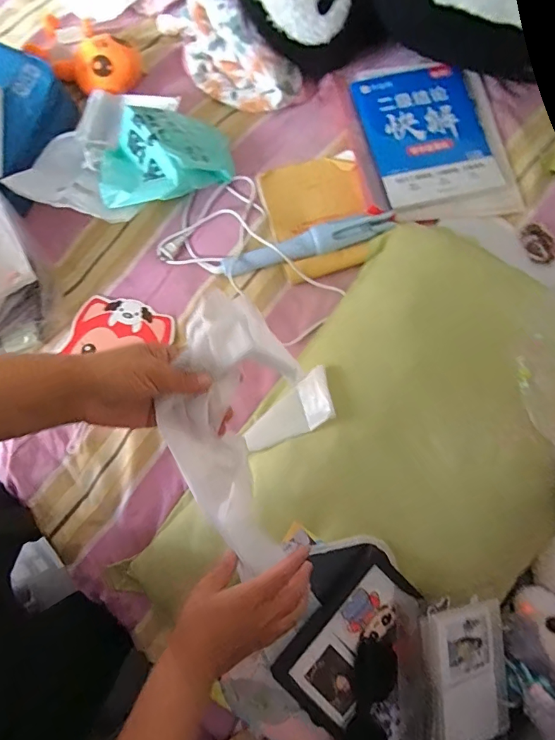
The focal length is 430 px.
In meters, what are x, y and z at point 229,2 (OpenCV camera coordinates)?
(-0.080, -0.606, 0.712)

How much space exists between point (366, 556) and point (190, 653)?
226 millimetres

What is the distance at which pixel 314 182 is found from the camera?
737 mm

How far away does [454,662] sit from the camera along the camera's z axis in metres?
0.454

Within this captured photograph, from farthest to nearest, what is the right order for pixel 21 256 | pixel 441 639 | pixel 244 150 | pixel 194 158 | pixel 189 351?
pixel 244 150 > pixel 194 158 > pixel 21 256 > pixel 441 639 > pixel 189 351

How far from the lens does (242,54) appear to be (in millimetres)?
723

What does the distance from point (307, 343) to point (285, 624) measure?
1.276 feet

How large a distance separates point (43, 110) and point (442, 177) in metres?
0.664

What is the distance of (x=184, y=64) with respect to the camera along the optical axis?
76.2 centimetres

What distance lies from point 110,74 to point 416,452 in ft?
2.469

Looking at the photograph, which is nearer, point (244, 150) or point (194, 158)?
point (194, 158)

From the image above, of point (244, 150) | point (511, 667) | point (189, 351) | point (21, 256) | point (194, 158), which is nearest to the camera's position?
point (189, 351)

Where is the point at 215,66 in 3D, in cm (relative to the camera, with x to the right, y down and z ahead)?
(-10.8, -53.4, 75.8)

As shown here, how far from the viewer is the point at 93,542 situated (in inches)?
23.66

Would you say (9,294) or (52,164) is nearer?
(9,294)

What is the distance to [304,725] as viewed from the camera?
0.473m

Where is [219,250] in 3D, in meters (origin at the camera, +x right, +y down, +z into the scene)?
(-0.099, -0.202, 0.730)

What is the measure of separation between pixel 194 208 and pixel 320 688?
2.236 feet

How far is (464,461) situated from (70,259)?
2.181ft

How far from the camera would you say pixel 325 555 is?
0.511m

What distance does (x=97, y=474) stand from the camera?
0.621 m

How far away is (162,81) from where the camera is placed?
765 mm

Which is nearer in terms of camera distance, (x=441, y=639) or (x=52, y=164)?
(x=441, y=639)
